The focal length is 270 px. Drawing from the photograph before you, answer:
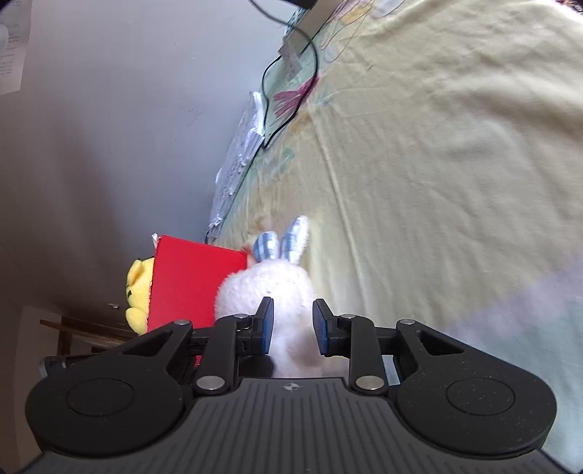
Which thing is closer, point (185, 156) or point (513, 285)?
point (513, 285)

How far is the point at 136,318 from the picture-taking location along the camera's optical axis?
0.275 m

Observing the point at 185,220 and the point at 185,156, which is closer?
the point at 185,156

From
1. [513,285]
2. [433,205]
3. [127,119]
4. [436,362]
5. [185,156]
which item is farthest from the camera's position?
[185,156]

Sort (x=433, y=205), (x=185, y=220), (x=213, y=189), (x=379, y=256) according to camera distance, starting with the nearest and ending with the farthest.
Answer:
(x=433, y=205), (x=379, y=256), (x=213, y=189), (x=185, y=220)

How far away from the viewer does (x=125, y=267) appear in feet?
4.019

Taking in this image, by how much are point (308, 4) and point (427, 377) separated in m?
0.428

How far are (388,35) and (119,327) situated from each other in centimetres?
276.8

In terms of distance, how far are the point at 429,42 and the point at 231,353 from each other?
213 millimetres

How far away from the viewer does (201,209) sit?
917 mm

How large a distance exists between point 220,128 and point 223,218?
0.846ft

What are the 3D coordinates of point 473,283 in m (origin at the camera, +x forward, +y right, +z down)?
(0.098, 0.078, 0.020)

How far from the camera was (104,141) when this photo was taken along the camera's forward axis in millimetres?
618

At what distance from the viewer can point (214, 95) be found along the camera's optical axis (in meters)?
0.575

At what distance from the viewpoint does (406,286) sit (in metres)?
0.134

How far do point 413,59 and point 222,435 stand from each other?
0.728 feet

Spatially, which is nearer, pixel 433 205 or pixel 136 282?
pixel 433 205

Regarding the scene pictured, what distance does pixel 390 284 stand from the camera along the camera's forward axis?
145mm

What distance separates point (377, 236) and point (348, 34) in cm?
24.6

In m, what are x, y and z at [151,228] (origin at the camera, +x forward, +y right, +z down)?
(0.981, -0.567, -0.037)

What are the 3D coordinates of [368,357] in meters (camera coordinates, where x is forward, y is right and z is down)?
(0.067, 0.020, 0.033)

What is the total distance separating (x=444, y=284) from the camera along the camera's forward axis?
112 millimetres

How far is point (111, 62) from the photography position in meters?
0.434
